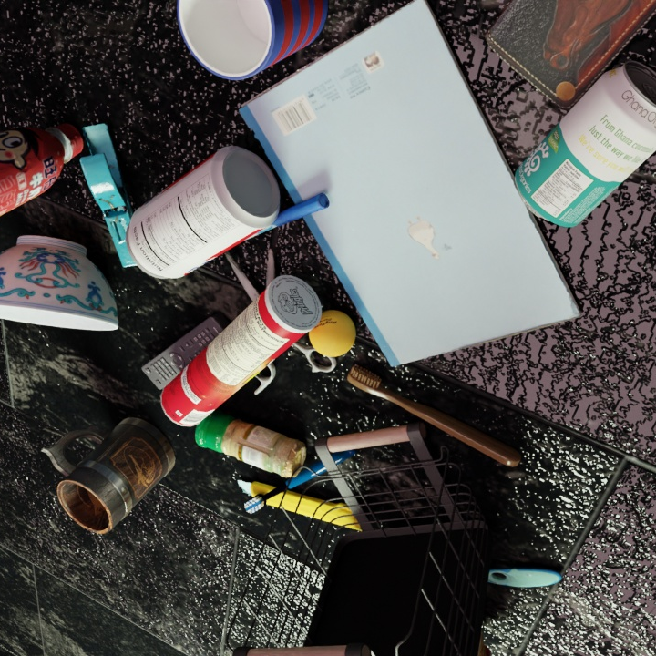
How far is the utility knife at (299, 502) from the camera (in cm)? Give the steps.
Edge pixels: (242, 490), (355, 518)
Actual span across the line of sight: about 12.2 cm
Apparent span = sqrt((355 - 242)^2 + (518 - 490)^2) = 116 px
Focal length: about 840 px
Distance from the camera = focal length * actual span / apparent span = 840 * 12.2 / 116 = 88.3 cm
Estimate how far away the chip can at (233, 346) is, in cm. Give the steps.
Edge pixels: (172, 422), (310, 286)
Actual span across the line of sight: about 17.6 cm
Apparent span = sqrt((310 - 172)^2 + (422 - 286)^2) = 194 px
Distance from the camera = focal length * actual span / apparent span = 840 * 17.6 / 194 = 76.2 cm
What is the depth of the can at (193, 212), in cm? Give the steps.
Edge pixels: (130, 251), (272, 172)
Actual span across the line of sight: about 13.5 cm
Apparent span = sqrt((272 - 130)^2 + (251 - 172)^2) = 162 px
Distance from the camera = focal length * actual span / apparent span = 840 * 13.5 / 162 = 70.0 cm
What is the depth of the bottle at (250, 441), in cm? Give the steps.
Edge pixels: (198, 424), (303, 463)
Actual span across the line of sight: about 11.3 cm
Apparent span = sqrt((303 - 198)^2 + (463 - 424)^2) = 112 px
Distance from the camera = focal length * actual span / apparent span = 840 * 11.3 / 112 = 84.8 cm
